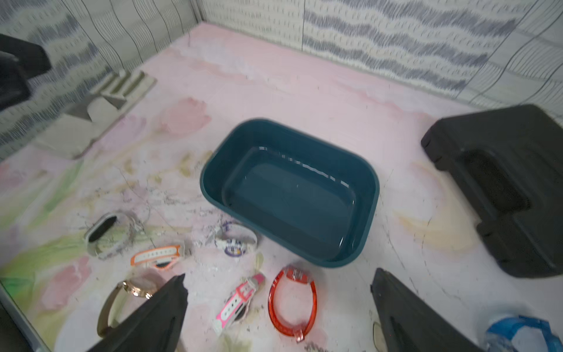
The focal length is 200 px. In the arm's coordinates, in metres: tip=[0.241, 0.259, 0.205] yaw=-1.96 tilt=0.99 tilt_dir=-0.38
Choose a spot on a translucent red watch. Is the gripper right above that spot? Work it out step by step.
Translucent red watch: pixel (298, 331)
Where the gripper would land: (279, 292)
Error right in the picture: about 0.024 m
Error up in the picture: about -0.041 m
Picture right, in the arm's axes = (cos(yaw), sin(yaw)) = (cos(-1.96), sin(-1.96)) = (-0.379, -0.925)
Picture up, in the arm's axes = (-sin(yaw), cos(yaw)) = (0.925, -0.379)
Move = error right * picture right + error up * picture up = 0.024 * (-0.379, -0.925) + (-0.041) * (0.925, -0.379) = (-0.047, -0.007) m
Goal = tip + move = (0.241, 0.259) + (-0.047, -0.007) = (0.194, 0.252) m
Distance to move = sqrt((-0.047)^2 + (-0.007)^2) = 0.048 m
Lined up (within 0.02 m)? 0.048 >= 0.02, so no
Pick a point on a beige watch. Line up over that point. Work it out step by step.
Beige watch: pixel (137, 286)
Where the gripper would land: (279, 292)
Error right in the picture: about -0.202 m
Error up in the picture: about 0.004 m
Picture right, in the arm's axes = (cos(yaw), sin(yaw)) = (cos(-1.96), sin(-1.96)) = (-0.379, -0.925)
Picture up, in the arm's axes = (-sin(yaw), cos(yaw)) = (0.925, -0.379)
Move = error right * picture right + error up * picture up = -0.202 * (-0.379, -0.925) + 0.004 * (0.925, -0.379) = (0.080, 0.185) m
Goal = tip + move = (0.241, 0.259) + (0.080, 0.185) = (0.321, 0.444) m
Distance to move = sqrt(0.080^2 + 0.185^2) = 0.202 m
Lined up already (within 0.02 m)? 0.202 >= 0.02, so no
